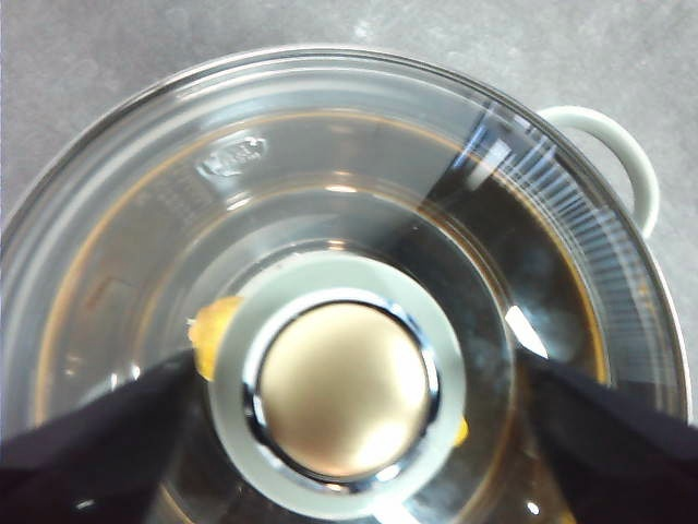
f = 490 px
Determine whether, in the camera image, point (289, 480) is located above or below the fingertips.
below
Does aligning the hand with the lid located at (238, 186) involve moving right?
no
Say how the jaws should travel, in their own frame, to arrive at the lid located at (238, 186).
left 4.7 cm, then up 3.1 cm, then forward 8.0 cm
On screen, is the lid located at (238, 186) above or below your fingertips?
above
